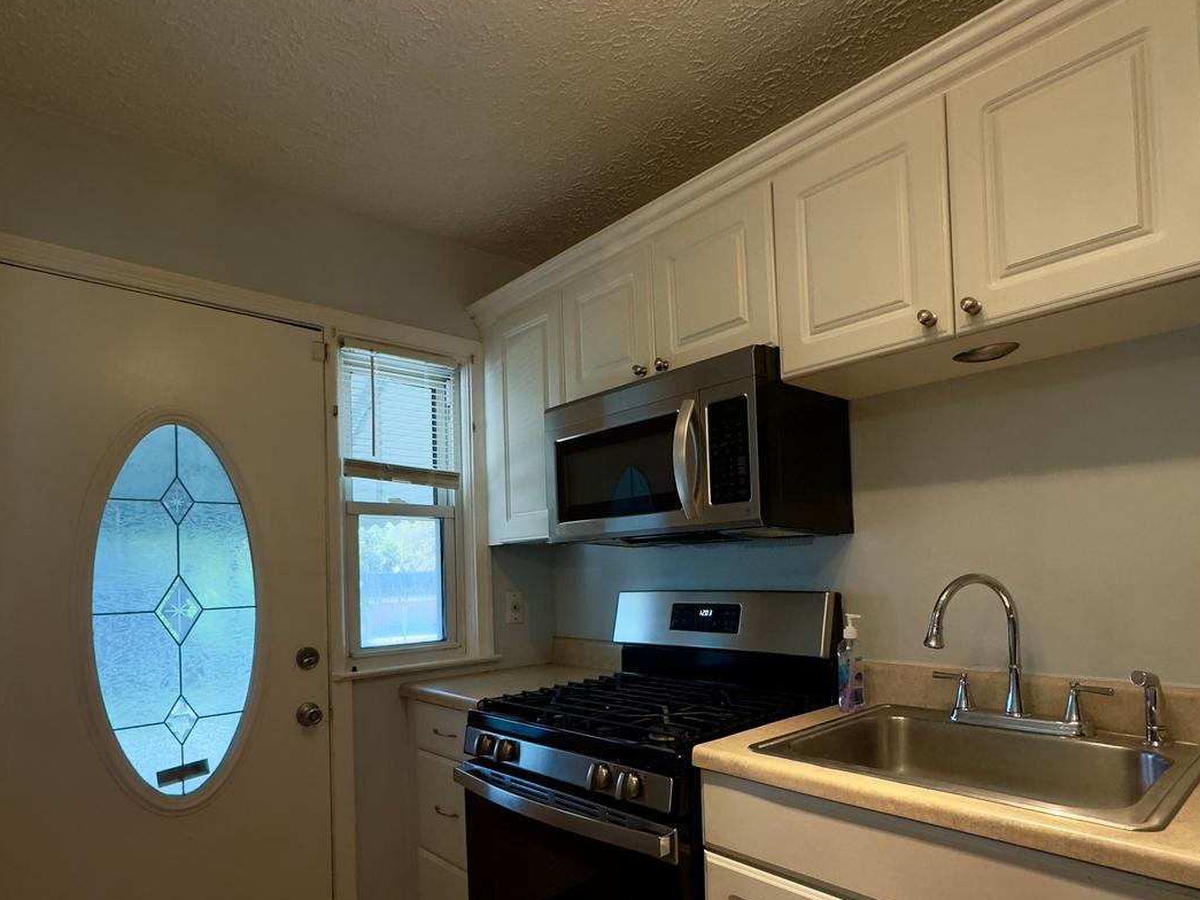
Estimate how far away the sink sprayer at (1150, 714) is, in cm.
127.7
